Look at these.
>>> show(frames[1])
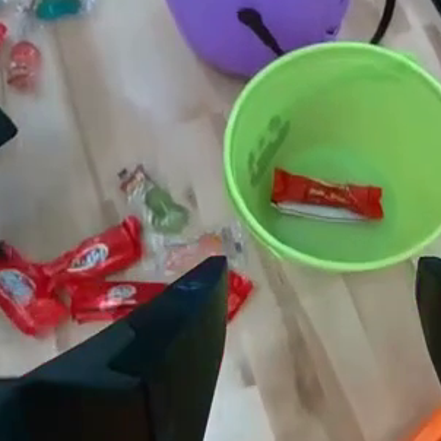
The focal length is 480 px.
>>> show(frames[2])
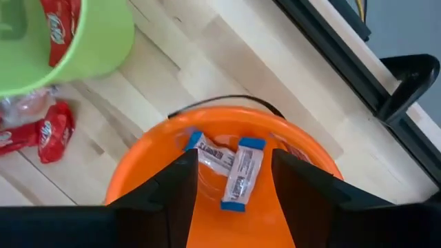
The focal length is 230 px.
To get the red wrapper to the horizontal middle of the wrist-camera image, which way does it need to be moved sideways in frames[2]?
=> Right.
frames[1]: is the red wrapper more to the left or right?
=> Right.
